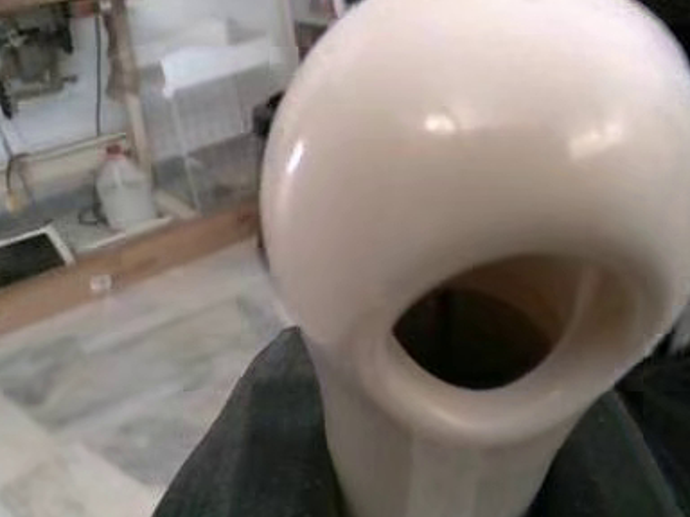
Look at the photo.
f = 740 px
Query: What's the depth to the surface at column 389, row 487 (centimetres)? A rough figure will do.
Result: 6 cm
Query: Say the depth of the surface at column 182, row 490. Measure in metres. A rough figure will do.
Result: 0.06 m
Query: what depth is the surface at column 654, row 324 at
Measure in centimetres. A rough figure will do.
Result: 6 cm
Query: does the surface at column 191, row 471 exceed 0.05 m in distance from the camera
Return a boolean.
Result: true
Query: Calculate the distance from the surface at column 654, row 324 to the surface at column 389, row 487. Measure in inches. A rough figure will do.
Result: 1 in
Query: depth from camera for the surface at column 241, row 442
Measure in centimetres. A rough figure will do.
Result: 6 cm
